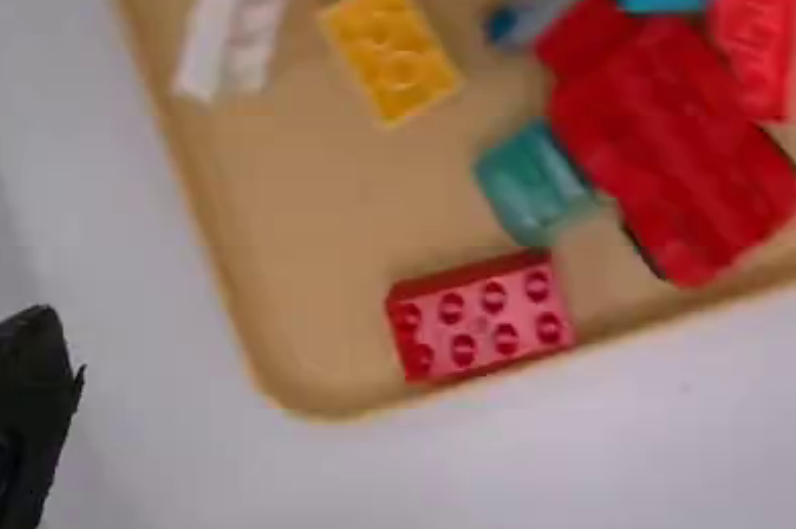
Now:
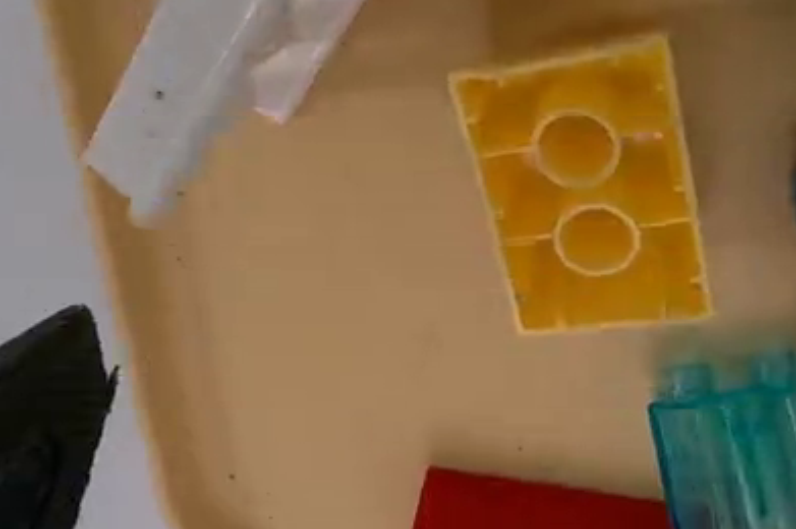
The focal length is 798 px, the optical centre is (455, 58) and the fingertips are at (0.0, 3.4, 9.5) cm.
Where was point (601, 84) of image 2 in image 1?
[380, 0]
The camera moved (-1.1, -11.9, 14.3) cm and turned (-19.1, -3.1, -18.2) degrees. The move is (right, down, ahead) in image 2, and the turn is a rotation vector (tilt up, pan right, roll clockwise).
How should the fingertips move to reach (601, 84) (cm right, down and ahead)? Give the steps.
In image 1: (380, 0)
Lens distortion: small
With the camera's turn undone = (380, 0) rotated by (19.1, 3.1, 18.2) degrees = (487, -296)
Parallax in y = -296 - 84 = -380 px
Pixels from centre = -296 - 58 = -354 px
Depth = (focal length * move down - pixels from centre * move ahead) / parallax = (798 * (-11.9) - (-354) * 14.3) / (-380) = (-9496.2 - (-5062.2)) / (-380) = -4434 / (-380) = 11.7 cm
Right of the camera = (x - centre x) * depth / focal length = (601 - 455) * 11.7 / 798 = 2.1 cm
Down from the camera = (y - centre y) * depth / focal length = (84 - 58) * 11.7 / 798 = 0.4 cm
From the fingertips = (right, down, depth) - fingertips = (2.1, 0.4, 11.7) - (0.0, 3.4, 9.5) = (2.1, -3.0, 2.2) cm
Between the fingers? no
